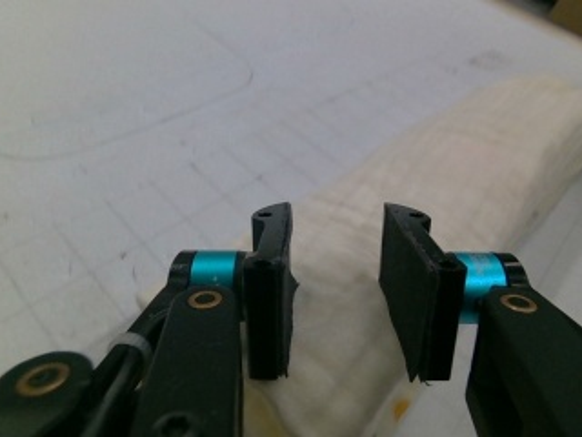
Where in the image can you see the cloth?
[477, 155]

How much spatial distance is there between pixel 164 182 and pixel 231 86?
0.084 metres

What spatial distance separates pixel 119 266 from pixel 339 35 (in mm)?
238

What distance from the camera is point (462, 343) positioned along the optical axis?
0.141 meters

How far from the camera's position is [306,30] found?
28.9 cm

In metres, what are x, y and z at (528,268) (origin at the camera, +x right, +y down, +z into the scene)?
(0.108, 0.023, 0.177)

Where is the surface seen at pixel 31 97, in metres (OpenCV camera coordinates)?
(-0.122, -0.057, 0.187)

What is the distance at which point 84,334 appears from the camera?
0.123 m

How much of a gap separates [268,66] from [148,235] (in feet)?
0.475

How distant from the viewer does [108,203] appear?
15.7 cm

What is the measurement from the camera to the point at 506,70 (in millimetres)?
316

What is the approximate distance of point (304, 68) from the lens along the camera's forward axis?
0.253 meters

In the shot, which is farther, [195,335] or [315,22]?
[315,22]

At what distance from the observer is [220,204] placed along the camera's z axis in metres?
0.167

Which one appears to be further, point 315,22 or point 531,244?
point 315,22

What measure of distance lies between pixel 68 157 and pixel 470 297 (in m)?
0.163

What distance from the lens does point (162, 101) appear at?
204 mm

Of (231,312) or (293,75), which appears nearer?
(231,312)
